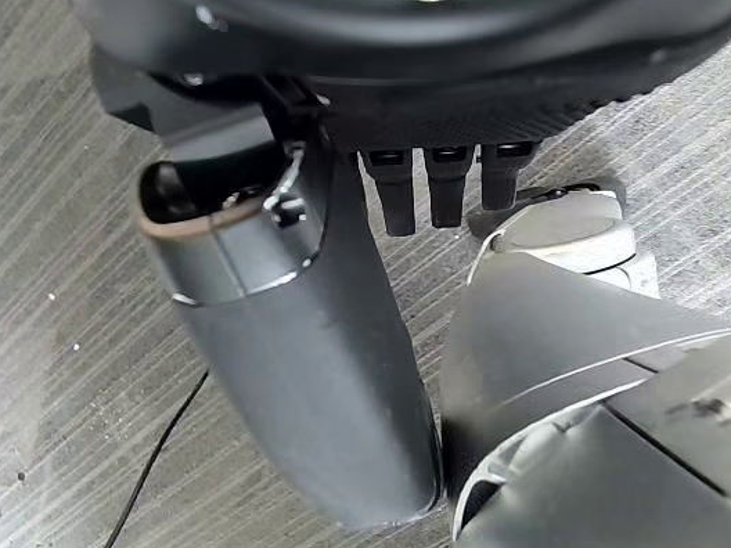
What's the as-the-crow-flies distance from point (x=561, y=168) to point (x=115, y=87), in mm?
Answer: Roughly 560 mm in a straight line.
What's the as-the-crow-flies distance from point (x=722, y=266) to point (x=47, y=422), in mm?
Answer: Roughly 1169 mm in a straight line.
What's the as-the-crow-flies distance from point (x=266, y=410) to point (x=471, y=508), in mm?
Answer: Roughly 70 mm in a straight line.
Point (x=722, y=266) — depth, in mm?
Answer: 482 mm from the camera.
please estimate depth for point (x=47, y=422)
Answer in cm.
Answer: Estimated at 86.5 cm.
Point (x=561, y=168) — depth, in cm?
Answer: About 52.5 cm.
